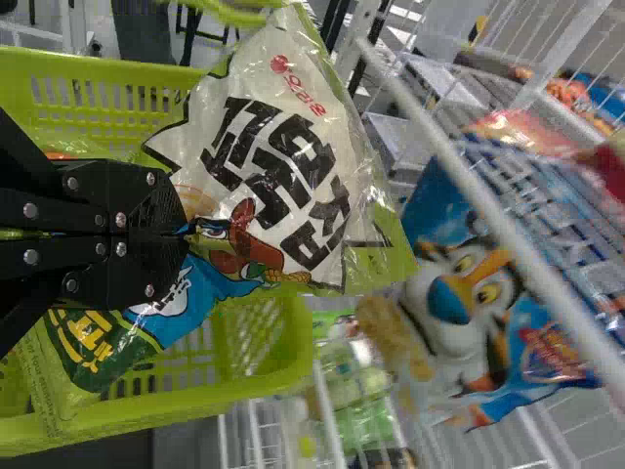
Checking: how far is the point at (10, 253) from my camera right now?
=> It's roughly 9.6 cm from the lens.
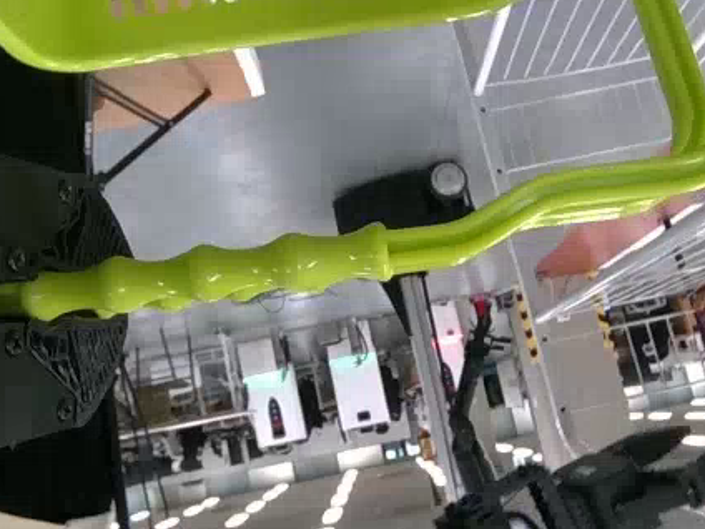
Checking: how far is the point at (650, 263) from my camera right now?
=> It's roughly 45.3 cm from the lens.
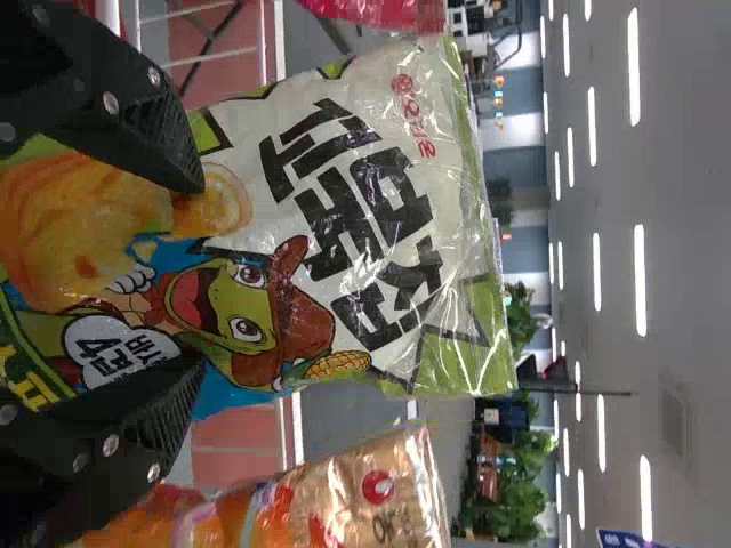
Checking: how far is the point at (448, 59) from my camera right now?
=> It's roughly 18.8 cm from the lens.
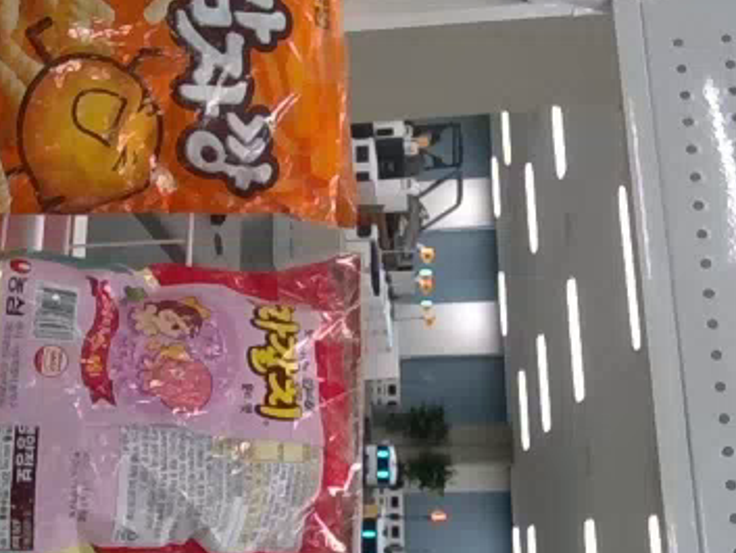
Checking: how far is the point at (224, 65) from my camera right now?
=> It's roughly 42.2 cm from the lens.
